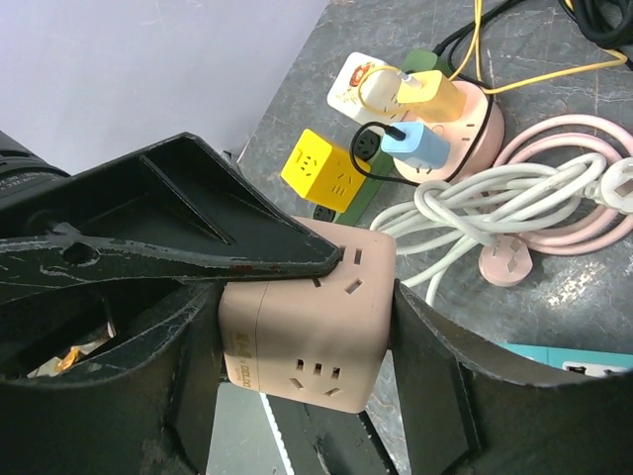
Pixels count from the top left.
The pink plug is located 20.0 cm from the end effector's fingertips.
From the lens, the teal power strip is about 22.8 cm away.
The lateral shift required before the jaws line up with the teal power strip is 16.7 cm right.
